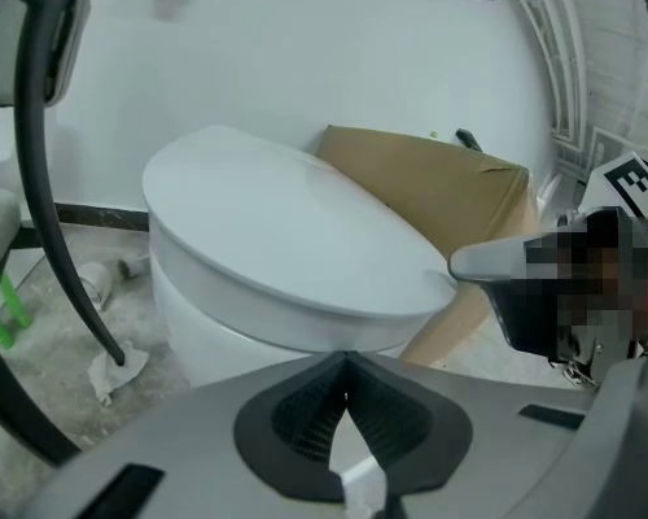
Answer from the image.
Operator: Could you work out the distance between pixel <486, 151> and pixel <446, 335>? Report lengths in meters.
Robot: Approximately 1.723 meters
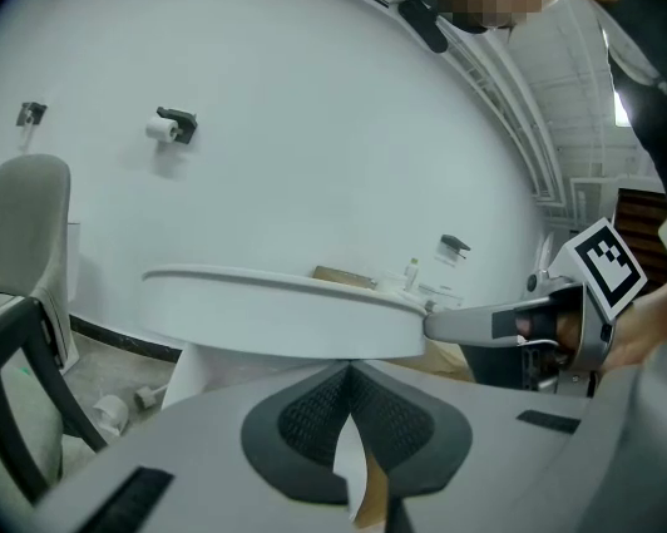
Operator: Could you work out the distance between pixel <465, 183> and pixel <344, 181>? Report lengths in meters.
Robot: Approximately 1.080 meters
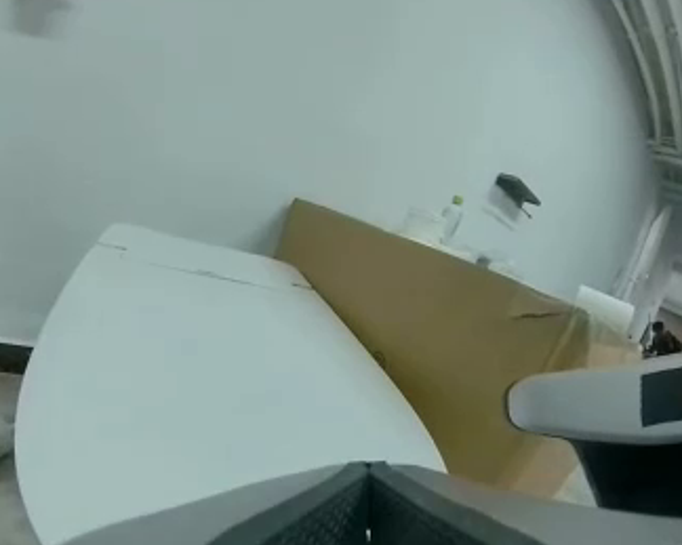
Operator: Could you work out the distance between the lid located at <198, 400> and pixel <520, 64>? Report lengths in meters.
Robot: Approximately 1.632 meters
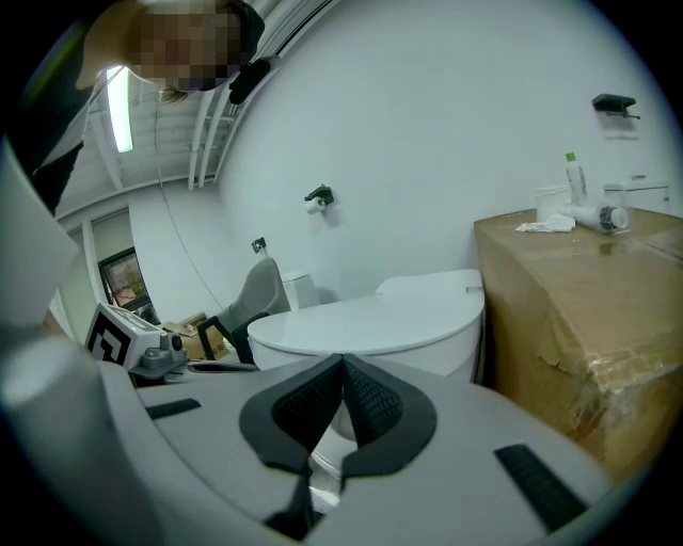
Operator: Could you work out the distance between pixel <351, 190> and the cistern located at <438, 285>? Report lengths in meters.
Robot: Approximately 0.707 meters
